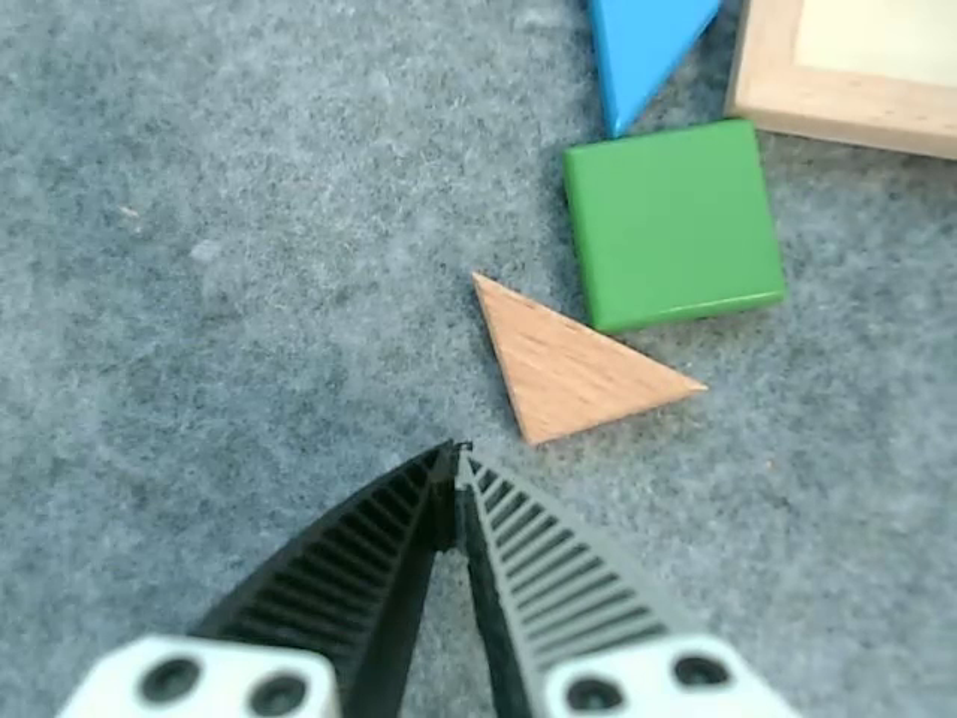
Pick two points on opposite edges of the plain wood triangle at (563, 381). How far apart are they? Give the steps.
Real size: about 2.4 cm
Edges: (533, 444), (589, 330)
Apparent size = sqrt((589 - 533)^2 + (444 - 330)^2) = 127 px
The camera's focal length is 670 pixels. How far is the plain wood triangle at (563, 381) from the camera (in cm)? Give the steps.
Depth = focal length * real size / apparent size = 670 * 2.4 / 127 = 12.7 cm
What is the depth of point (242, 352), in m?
0.14
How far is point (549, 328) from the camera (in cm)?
12.7
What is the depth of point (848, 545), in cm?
12.9
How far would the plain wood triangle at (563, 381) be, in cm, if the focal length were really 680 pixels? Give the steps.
Depth = focal length * real size / apparent size = 680 * 2.4 / 127 = 12.9 cm
